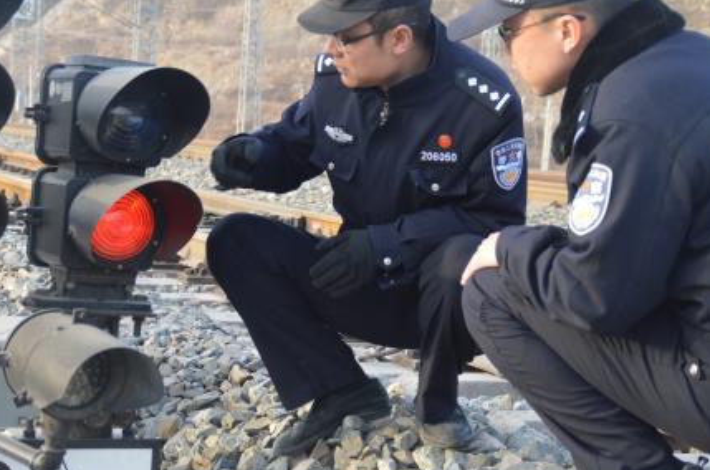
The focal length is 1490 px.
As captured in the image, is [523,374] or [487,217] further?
[487,217]

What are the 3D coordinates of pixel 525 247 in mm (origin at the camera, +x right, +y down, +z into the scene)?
(381, 28, 3328)

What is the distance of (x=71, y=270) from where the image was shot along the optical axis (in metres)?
3.63

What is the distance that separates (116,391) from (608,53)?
4.60ft

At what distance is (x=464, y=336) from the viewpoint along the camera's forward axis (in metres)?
4.10

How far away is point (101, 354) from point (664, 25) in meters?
1.50

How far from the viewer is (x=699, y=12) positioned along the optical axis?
48.7 m

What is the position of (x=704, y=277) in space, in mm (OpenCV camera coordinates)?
(727, 88, 3098)

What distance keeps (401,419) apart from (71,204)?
50.5 inches

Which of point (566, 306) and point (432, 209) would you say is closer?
point (566, 306)

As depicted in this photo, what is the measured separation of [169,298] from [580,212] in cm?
517

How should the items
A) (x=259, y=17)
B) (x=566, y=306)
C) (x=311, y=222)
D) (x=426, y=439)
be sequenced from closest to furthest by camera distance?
(x=566, y=306)
(x=426, y=439)
(x=311, y=222)
(x=259, y=17)

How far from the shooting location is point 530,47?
11.2 feet

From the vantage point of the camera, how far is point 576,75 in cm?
334

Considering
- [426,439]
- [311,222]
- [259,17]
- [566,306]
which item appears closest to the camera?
[566,306]

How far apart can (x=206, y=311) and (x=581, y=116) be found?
174 inches

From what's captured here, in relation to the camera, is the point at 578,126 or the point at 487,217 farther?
the point at 487,217

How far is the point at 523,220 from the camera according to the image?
440cm

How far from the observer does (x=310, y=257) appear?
173 inches

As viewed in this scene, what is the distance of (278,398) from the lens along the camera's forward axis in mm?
4702

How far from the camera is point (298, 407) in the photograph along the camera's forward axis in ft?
14.9

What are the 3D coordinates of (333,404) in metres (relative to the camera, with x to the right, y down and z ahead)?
(-0.06, 0.50, 4.37)

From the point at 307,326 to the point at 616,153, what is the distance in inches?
61.8
